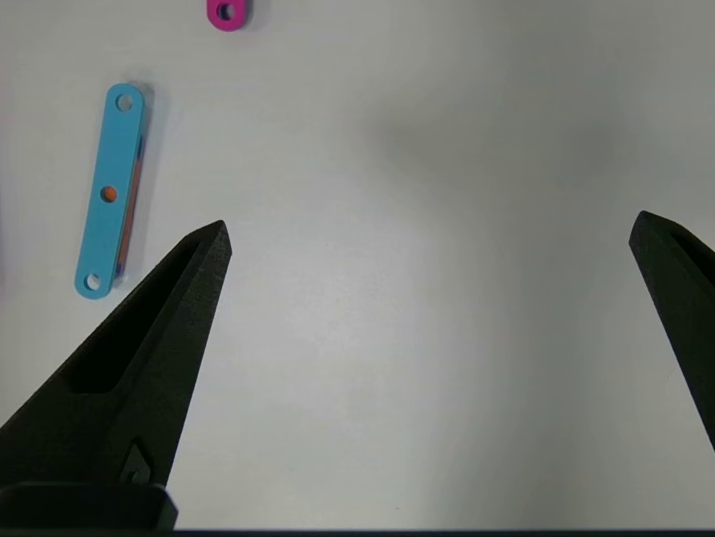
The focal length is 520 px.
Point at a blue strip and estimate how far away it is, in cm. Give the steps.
Location: (107, 222)
Endpoints: (93, 299), (130, 85)
Size in pixels = √((130 - 93)² + (299 - 85)²) = 217 px
True size ≈ 11.8 cm
Distance = focal length · true size / size in pixels = 520 · 11.8 / 217 = 28.3 cm
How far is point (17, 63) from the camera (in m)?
0.287
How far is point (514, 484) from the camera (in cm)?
31.4
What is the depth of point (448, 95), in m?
0.284
